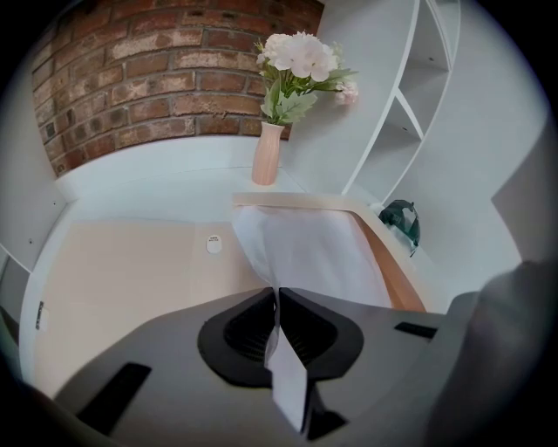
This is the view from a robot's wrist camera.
Query: Now determine: the spot at (200,216) or the vase near (268,153), which is farther from the camera?
Result: the vase near (268,153)
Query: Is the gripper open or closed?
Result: The gripper looks closed, with its fingertips together on some thin white material.
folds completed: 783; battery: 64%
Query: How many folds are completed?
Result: 783 folds
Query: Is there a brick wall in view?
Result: Yes, there is a brick wall at the back.
Query: Next, the distance between the vase near (268,153) and the spot at (311,172). Use centimeters.
Result: roughly 10.7 cm
Query: Verify: the spot at (162,157) has smaller depth from the camera than the spot at (229,263).
Result: no
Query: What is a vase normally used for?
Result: Holding flowers.
